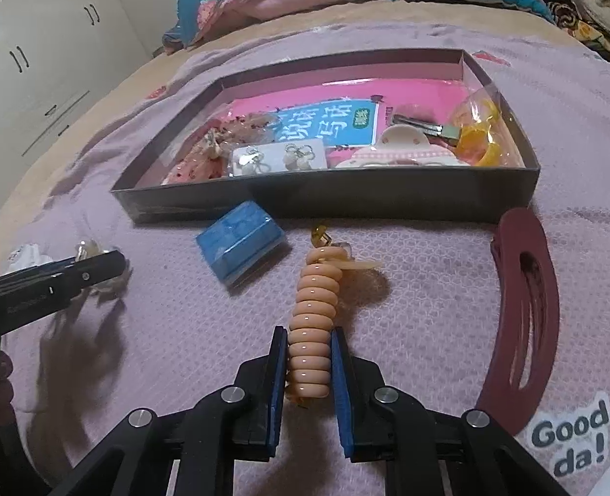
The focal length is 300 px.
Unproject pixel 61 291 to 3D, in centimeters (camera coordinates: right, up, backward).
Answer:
(-13.4, -2.2, -12.5)

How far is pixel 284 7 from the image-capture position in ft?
3.097

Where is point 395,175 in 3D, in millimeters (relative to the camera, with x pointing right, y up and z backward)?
(44, 36, -141)

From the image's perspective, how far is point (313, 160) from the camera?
0.197m

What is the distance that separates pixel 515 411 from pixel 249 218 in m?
0.161

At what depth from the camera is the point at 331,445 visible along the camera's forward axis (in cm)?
10.5

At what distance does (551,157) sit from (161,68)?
4.224ft

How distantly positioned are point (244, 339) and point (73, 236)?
10.59 inches

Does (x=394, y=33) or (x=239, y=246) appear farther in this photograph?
(x=394, y=33)

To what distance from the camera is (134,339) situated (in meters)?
0.162

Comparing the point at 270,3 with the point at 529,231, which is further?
the point at 270,3

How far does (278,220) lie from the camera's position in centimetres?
18.9

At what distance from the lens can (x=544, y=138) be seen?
0.174 m

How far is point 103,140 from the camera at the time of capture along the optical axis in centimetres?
37.8

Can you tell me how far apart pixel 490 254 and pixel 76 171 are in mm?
528

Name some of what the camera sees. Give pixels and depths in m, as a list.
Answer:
- box (336,197): 0.163 m

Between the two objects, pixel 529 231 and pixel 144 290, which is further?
pixel 144 290

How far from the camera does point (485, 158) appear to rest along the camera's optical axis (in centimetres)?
15.4
